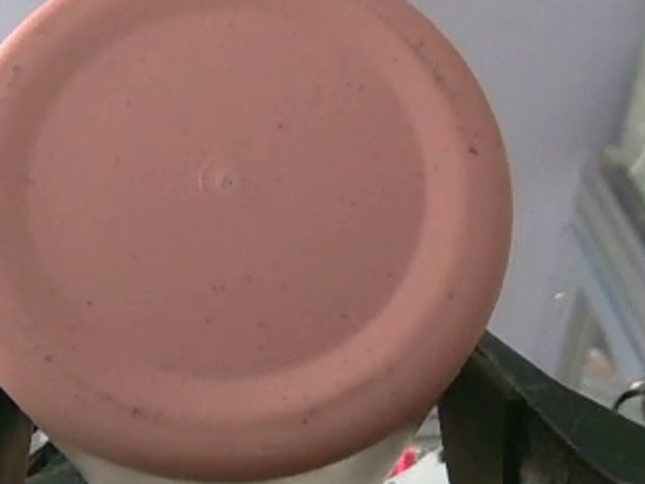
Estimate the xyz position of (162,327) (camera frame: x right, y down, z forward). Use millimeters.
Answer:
(-18, 10, 92)

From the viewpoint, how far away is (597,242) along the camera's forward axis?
0.660m

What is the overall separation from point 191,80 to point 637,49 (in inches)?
23.28

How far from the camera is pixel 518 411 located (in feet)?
0.333

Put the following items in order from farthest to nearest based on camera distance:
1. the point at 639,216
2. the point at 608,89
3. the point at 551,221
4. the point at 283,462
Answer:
1. the point at 551,221
2. the point at 608,89
3. the point at 639,216
4. the point at 283,462

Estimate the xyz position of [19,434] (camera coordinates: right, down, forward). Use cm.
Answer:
(-4.2, 2.7, 11.2)

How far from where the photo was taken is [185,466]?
89mm

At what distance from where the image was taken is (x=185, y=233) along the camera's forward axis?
0.095 metres

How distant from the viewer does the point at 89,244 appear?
0.311ft

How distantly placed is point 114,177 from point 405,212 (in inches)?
1.36

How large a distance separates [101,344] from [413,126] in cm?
4.5

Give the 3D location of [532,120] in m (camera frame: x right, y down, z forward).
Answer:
(0.165, -0.096, 0.656)

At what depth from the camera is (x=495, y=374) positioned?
0.112 meters

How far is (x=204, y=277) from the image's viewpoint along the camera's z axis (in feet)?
0.306

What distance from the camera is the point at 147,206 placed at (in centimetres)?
9.6

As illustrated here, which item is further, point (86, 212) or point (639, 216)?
point (639, 216)

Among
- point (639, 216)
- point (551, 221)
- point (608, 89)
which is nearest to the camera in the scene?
point (639, 216)

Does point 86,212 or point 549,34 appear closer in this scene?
point 86,212

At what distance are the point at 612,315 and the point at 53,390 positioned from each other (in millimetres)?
600

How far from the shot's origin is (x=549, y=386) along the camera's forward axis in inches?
4.22

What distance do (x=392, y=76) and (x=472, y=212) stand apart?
0.065 ft
